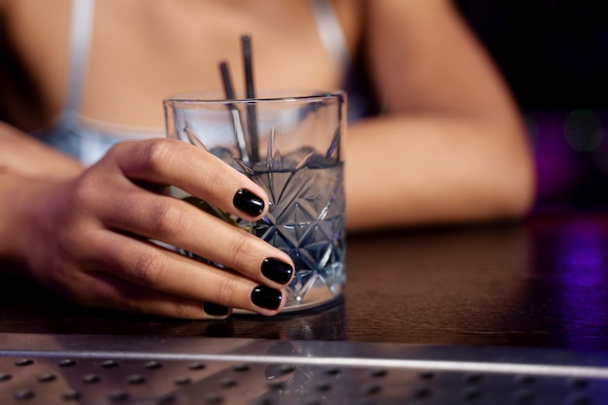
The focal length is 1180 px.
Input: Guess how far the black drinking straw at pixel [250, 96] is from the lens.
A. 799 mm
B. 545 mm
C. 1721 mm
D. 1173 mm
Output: B
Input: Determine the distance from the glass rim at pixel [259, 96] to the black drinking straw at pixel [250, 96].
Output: 20 mm
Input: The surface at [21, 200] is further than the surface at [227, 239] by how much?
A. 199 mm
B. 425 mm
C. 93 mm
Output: C
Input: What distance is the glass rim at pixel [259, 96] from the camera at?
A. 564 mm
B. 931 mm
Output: A
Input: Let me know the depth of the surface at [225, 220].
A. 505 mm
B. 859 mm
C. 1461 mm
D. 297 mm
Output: A
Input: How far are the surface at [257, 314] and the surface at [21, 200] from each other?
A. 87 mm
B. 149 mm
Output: B
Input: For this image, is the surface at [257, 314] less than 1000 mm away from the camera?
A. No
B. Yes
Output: B
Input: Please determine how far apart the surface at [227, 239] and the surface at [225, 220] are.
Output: 18 mm
